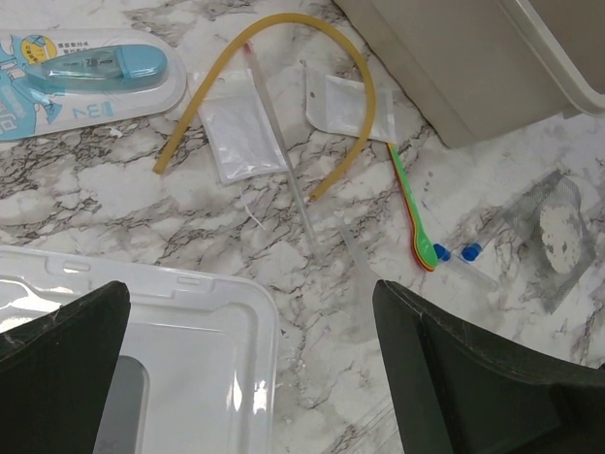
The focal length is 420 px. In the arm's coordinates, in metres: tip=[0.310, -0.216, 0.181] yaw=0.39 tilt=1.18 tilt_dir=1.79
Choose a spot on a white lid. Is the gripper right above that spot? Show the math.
White lid: pixel (202, 327)
Spot straight below the gripper: (177, 321)
Error right in the picture ≈ 0.017 m
Error up in the picture ≈ -0.004 m
Picture right, in the arm's axes = (cos(yaw), sin(yaw)) = (cos(0.39), sin(0.39)) = (0.925, 0.380)
Picture up, in the arm's axes = (-sin(yaw), cos(yaw)) = (-0.380, 0.925)
Move = error right × picture right + error up × picture up = 0.017 × (0.925, 0.380) + (-0.004) × (-0.380, 0.925) = (0.017, 0.003) m
Target = tip + move = (0.310, -0.216) + (0.017, 0.003) = (0.327, -0.213) m
Distance to move = √(0.017² + 0.003²) = 0.017 m
Lined up (within 0.02 m)? 0.017 < 0.02, so yes
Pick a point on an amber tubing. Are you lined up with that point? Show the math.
Amber tubing: pixel (282, 18)
Spot straight below the gripper: (177, 321)
Error right in the picture ≈ 0.080 m
Error up in the picture ≈ 0.279 m
Picture right, in the arm's axes = (cos(yaw), sin(yaw)) = (cos(0.39), sin(0.39)) = (0.925, 0.380)
Picture up, in the arm's axes = (-sin(yaw), cos(yaw)) = (-0.380, 0.925)
Move = error right × picture right + error up × picture up = 0.080 × (0.925, 0.380) + 0.279 × (-0.380, 0.925) = (-0.032, 0.288) m
Target = tip + move = (0.310, -0.216) + (-0.032, 0.288) = (0.278, 0.072) m
Distance to move = √((-0.032)² + 0.288²) = 0.290 m
Lined up (within 0.02 m)? 0.290 ≥ 0.02, so no
